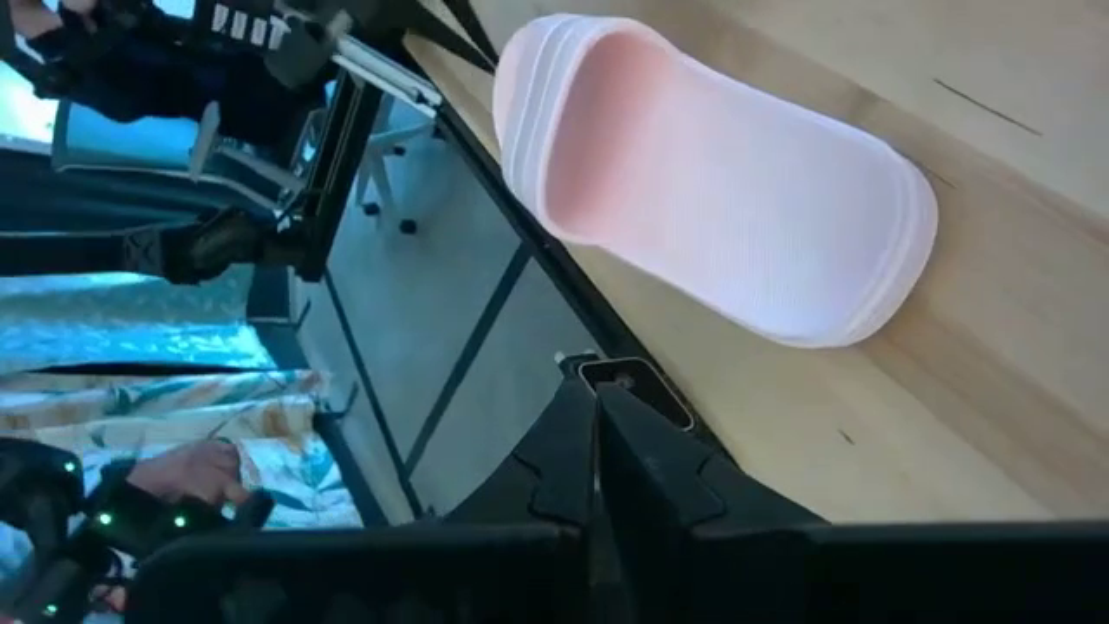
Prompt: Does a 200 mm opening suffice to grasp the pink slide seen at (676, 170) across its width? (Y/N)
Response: Y

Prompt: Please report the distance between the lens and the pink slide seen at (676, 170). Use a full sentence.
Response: The pink slide seen at (676, 170) appears at a camera distance of 236 mm.

